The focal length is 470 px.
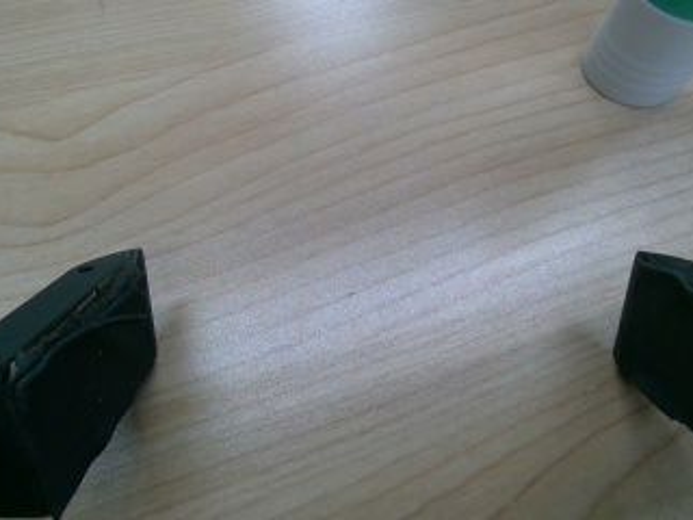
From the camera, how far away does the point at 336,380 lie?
0.308 feet

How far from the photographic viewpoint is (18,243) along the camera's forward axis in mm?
104

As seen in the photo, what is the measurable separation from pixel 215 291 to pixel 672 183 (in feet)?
0.361

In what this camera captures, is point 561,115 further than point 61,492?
Yes

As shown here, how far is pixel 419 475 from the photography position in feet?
0.287

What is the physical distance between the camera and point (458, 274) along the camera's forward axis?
10.3 centimetres

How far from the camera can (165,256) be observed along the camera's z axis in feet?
0.341

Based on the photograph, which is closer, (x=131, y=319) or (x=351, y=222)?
(x=131, y=319)

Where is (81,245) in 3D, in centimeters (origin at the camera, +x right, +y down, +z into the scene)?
(-6.0, -0.3, 10.4)

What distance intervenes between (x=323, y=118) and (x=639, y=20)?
0.246ft

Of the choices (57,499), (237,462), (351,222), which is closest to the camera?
(57,499)

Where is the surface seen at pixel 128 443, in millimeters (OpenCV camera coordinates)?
(-42, 35, 88)

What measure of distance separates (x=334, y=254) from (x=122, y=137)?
0.062 meters

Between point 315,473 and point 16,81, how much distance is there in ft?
0.415

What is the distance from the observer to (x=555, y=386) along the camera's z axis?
94 millimetres

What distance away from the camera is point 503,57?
0.129 metres

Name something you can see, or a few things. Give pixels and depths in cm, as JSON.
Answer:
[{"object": "glue stick", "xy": [661, 50], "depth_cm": 10.8}]

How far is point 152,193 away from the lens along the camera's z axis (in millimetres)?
110
